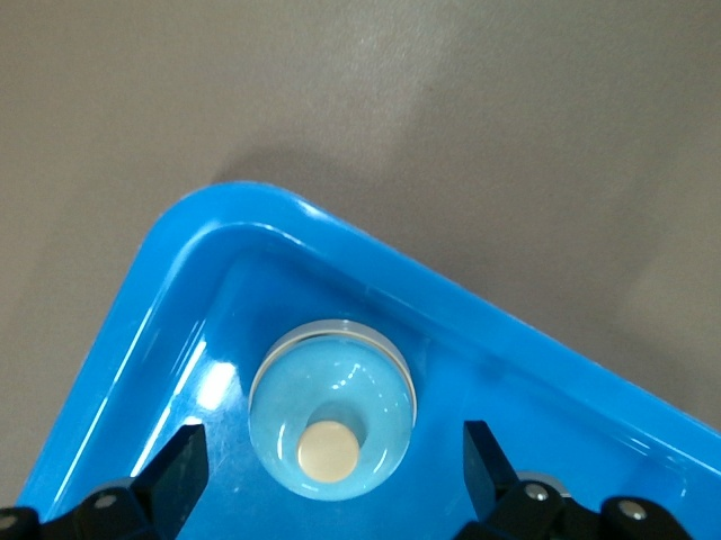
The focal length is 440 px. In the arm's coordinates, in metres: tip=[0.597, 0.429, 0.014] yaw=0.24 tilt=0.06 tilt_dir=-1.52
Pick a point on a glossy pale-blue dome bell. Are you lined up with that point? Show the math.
Glossy pale-blue dome bell: at (331, 407)
Going straight down, the gripper lands at: (334, 430)
Gap right in the image ≈ 0.001 m
Gap up in the image ≈ 0.019 m
Image right, in the arm's axes = (cos(yaw), sin(yaw)) = (cos(0.24), sin(0.24)) = (0.971, 0.238)
Image up, in the arm's axes = (-sin(yaw), cos(yaw)) = (-0.238, 0.971)
Move = gap right × image right + gap up × image up = 0.001 × (0.971, 0.238) + 0.019 × (-0.238, 0.971) = (-0.004, 0.019) m
Goal = tip + move = (0.597, 0.429) + (-0.004, 0.019) = (0.593, 0.448) m
Distance to move = √((-0.004)² + 0.019²) = 0.019 m
Lined up (within 0.02 m)? 0.019 < 0.02, so yes
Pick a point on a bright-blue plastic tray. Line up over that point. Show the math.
Bright-blue plastic tray: at (135, 338)
Going straight down, the gripper lands at: (334, 430)
Gap right in the image ≈ -0.060 m
Gap up in the image ≈ 0.044 m
Image right, in the arm's axes = (cos(yaw), sin(yaw)) = (cos(0.24), sin(0.24)) = (0.971, 0.238)
Image up, in the arm's axes = (-sin(yaw), cos(yaw)) = (-0.238, 0.971)
Move = gap right × image right + gap up × image up = -0.060 × (0.971, 0.238) + 0.044 × (-0.238, 0.971) = (-0.069, 0.028) m
Goal = tip + move = (0.597, 0.429) + (-0.069, 0.028) = (0.528, 0.457) m
Distance to move = √((-0.069)² + 0.028²) = 0.074 m
Lined up to begin with (within 0.02 m)? 0.074 ≥ 0.02, so no
